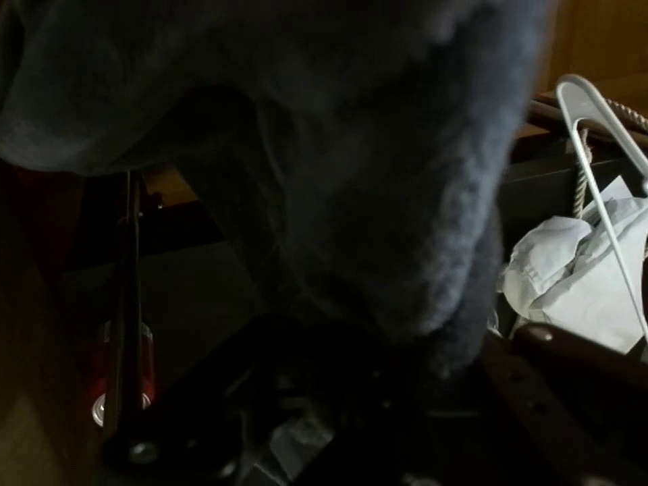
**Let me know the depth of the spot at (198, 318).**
596 mm.

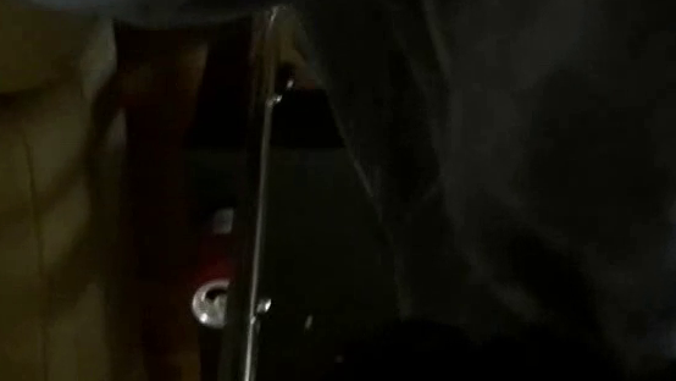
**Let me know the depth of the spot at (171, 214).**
1423 mm.

